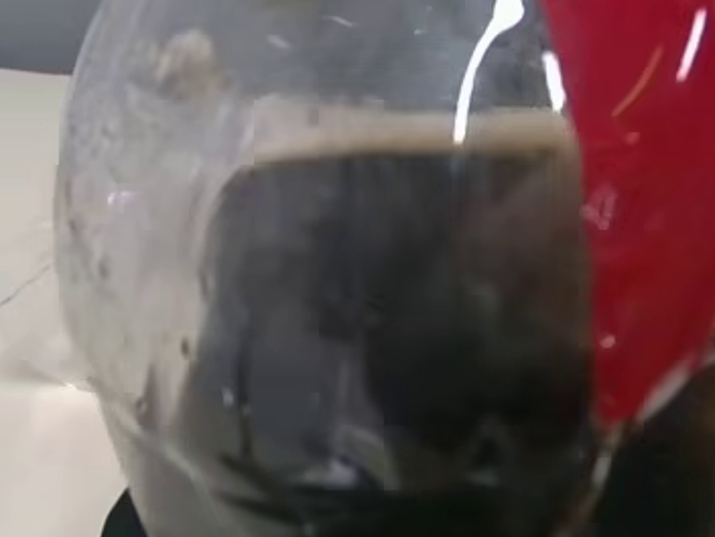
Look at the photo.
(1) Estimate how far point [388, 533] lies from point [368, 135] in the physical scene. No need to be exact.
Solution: About 5 cm.
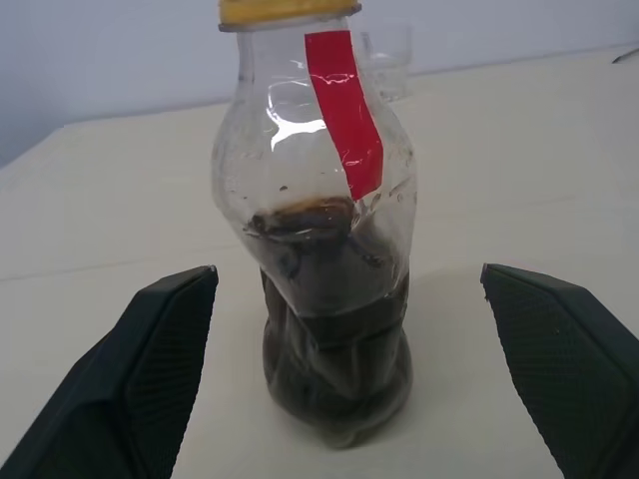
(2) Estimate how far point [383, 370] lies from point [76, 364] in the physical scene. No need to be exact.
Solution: About 10 cm.
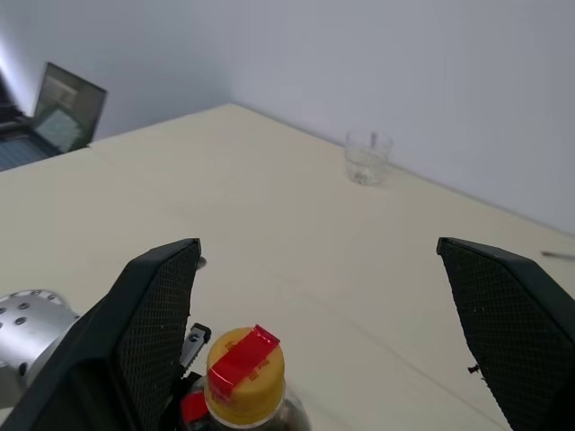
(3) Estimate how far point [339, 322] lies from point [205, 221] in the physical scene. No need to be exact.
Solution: About 25 cm.
